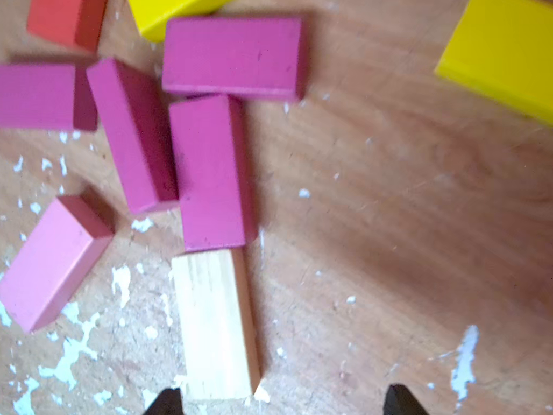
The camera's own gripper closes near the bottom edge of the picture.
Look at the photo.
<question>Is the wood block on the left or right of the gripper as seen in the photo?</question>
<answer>Left.</answer>
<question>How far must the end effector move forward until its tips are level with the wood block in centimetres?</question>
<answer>Roughly 6.0 cm.</answer>
